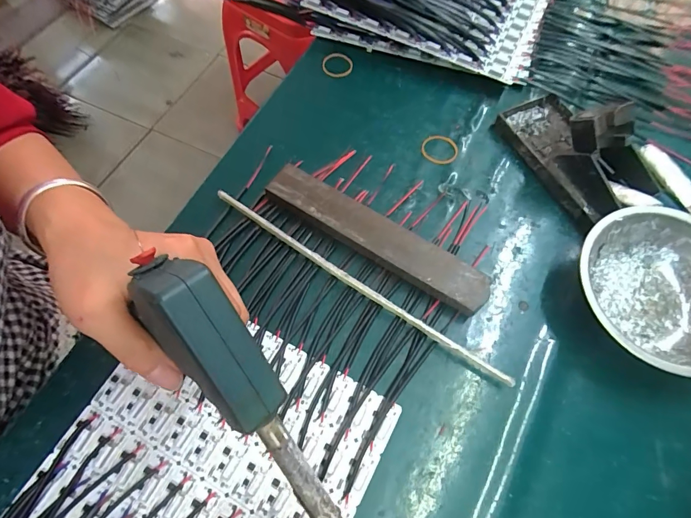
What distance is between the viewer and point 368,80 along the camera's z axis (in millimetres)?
426

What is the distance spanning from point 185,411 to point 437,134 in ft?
1.091

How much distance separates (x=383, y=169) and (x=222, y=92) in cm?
106.5

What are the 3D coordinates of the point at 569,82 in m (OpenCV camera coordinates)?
(0.238, -0.187, 0.424)

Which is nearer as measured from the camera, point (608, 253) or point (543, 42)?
point (608, 253)

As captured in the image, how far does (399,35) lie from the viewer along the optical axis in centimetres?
41.8

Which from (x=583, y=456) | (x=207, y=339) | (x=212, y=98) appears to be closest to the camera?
(x=207, y=339)

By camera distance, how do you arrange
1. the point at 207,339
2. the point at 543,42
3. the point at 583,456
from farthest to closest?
the point at 543,42, the point at 583,456, the point at 207,339

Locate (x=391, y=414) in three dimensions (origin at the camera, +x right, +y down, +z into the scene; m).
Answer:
(0.033, 0.111, 0.285)

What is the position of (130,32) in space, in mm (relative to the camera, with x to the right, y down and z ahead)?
(-743, -782, 1378)

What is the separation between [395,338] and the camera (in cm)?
31.0

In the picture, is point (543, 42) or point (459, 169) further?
point (543, 42)

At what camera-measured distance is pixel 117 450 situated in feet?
0.895

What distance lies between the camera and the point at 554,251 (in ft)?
1.133

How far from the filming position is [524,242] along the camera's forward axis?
349 mm

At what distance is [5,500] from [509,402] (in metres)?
0.345

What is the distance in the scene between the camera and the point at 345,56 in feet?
1.430

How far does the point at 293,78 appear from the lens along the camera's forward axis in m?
0.429

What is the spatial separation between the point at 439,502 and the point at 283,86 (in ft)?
1.323

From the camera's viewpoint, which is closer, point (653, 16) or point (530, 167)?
point (530, 167)

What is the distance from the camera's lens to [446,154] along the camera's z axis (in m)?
0.389

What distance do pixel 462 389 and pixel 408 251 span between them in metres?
0.112

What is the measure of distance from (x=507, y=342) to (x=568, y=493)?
0.104 metres
